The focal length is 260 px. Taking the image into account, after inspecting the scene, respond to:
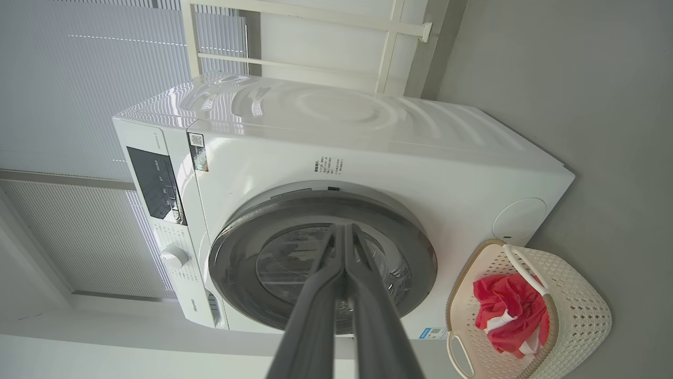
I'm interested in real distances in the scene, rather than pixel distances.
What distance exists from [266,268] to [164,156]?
27.4cm

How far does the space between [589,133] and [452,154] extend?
31.4 centimetres

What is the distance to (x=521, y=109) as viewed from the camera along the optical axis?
0.696 metres

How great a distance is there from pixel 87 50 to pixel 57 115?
1.241ft

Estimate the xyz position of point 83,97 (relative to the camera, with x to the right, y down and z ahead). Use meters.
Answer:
(-1.261, -0.565, 1.244)

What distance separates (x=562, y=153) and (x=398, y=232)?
17.63 inches

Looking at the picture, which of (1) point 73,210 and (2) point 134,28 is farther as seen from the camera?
(1) point 73,210

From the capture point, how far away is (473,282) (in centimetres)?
54.8

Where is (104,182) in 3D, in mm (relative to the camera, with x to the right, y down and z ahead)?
(-1353, -158, 1480)

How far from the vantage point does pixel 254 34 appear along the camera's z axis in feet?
3.492

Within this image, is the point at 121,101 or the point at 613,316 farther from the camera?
the point at 121,101

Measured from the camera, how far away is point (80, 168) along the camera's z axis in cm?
144.6

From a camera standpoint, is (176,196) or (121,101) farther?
(121,101)

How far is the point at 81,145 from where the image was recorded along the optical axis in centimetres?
136.4

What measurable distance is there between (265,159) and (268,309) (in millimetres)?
348

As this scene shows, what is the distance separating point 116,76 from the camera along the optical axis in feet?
4.033

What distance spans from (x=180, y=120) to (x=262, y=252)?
0.270 meters

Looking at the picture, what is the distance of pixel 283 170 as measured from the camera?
44.5 cm

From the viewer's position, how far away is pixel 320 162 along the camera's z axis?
0.436 metres

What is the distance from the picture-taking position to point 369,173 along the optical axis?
43.8 cm

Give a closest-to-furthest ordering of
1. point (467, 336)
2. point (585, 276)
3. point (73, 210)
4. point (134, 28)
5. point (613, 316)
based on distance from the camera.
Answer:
point (613, 316)
point (585, 276)
point (467, 336)
point (134, 28)
point (73, 210)

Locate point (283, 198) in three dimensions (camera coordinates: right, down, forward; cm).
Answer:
(-8.6, -1.8, 42.6)

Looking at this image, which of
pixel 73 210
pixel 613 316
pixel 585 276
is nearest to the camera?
pixel 613 316
